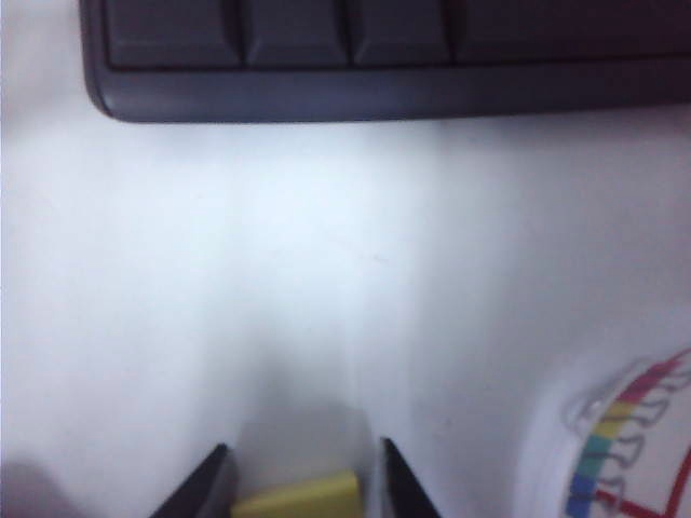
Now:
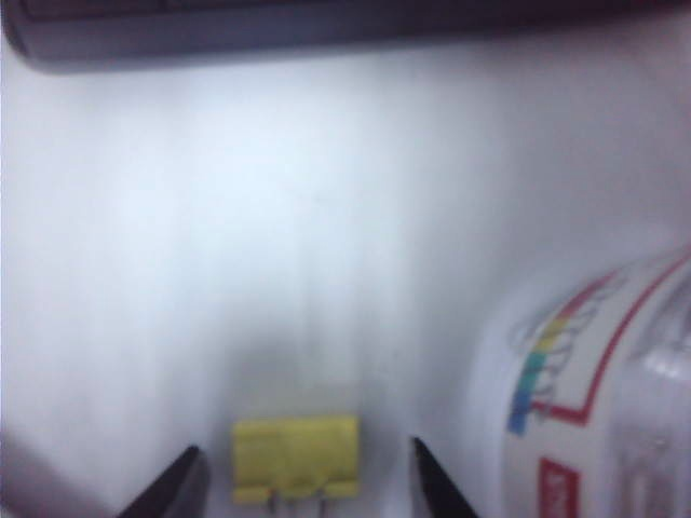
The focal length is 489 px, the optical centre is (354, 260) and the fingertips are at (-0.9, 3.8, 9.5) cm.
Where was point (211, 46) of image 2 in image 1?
[282, 108]
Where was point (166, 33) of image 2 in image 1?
[241, 92]
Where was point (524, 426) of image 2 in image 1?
[587, 515]
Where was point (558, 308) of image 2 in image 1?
[617, 389]
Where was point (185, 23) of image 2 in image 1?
[260, 84]
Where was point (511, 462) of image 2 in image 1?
out of view
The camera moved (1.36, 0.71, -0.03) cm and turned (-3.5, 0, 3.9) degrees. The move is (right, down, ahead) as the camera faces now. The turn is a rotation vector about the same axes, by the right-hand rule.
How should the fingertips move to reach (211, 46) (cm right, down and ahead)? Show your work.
In image 1: (282, 108)
Lens distortion: small
Without the rotation = (282, 108) rotated by (3.5, 0, -3.9) degrees = (269, 80)
Shift in x = 269 − 211 = 58 px
Pixels from centre = 269 − 354 = -85 px
Depth = (focal length × move right − pixels from centre × move ahead) ÷ shift = (489 × 1.36 − (-85) × (-0.03)) ÷ 58 = (665.04 − 2.55) ÷ 58 = 662.49 ÷ 58 = 11.4 cm
Right of the camera = (x − centre x) × depth ÷ focal length = (211 − 354) × 11.4 ÷ 489 = -3.3 cm
Down from the camera = (y − centre y) × depth ÷ focal length = (46 − 260) × 11.4 ÷ 489 = -5.0 cm
From the fingertips = (right, down, depth) − fingertips = (-3.3, -5.0, 11.4) − (-0.9, 3.8, 9.5) = (-2.4, -8.8, 1.9) cm
Between the fingers? no
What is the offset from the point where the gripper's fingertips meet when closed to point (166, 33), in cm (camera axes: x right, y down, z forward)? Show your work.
In image 1: (241, 92)
Lens distortion: small
Without the rotation = (241, 92) rotated by (3.5, 0, -3.9) degrees = (226, 66)
Shift in x = 226 − 166 = 60 px
Pixels from centre = 226 − 354 = -128 px
Depth = (focal length × move right − pixels from centre × move ahead) ÷ shift = (489 × 1.36 − (-128) × (-0.03)) ÷ 60 = (665.04 − 3.84) ÷ 60 = 661.2 ÷ 60 = 11.0 cm
Right of the camera = (x − centre x) × depth ÷ focal length = (166 − 354) × 11.0 ÷ 489 = -4.2 cm
Down from the camera = (y − centre y) × depth ÷ focal length = (33 − 260) × 11.0 ÷ 489 = -5.1 cm
From the fingertips = (right, down, depth) − fingertips = (-4.2, -5.1, 11.0) − (-0.9, 3.8, 9.5) = (-3.3, -8.9, 1.5) cm
Between the fingers? no
